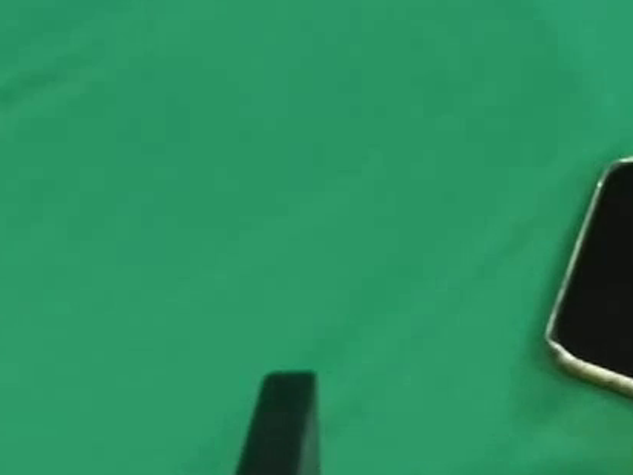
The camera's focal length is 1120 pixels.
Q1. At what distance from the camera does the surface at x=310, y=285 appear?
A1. Roughly 14.0 inches.

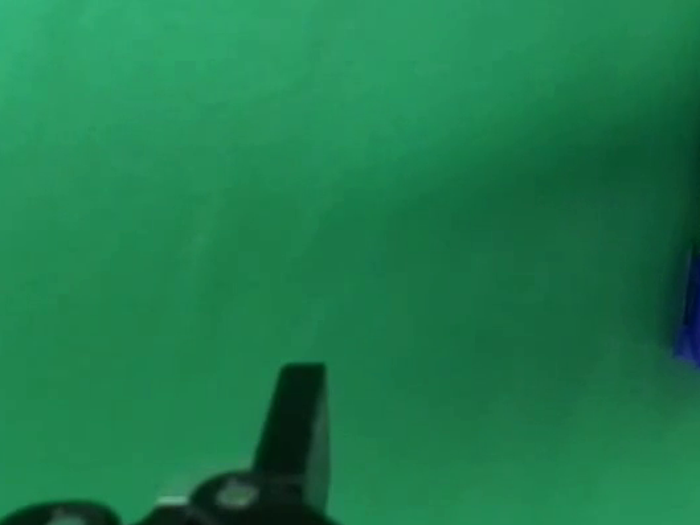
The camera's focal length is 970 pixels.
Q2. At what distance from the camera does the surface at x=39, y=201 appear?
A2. Roughly 11.4 inches.

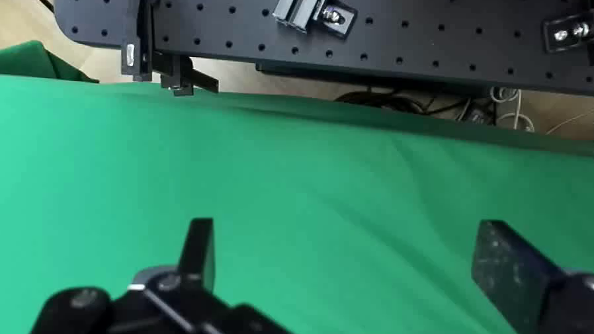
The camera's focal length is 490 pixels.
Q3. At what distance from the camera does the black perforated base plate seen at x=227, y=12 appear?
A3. Roughly 18.0 inches.

